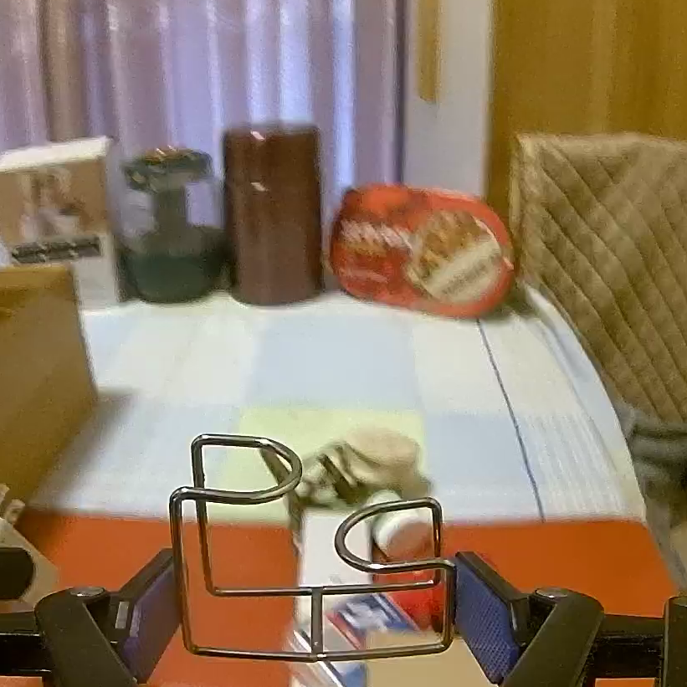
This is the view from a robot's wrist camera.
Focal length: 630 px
Prompt: Any idea how wide the brown canister is?
Response: The brown canister: about 0.103 metres.

Prompt: Tell me the distance between the camera and the brown canister.
Response: Roughly 0.630 metres from the viewpoint.

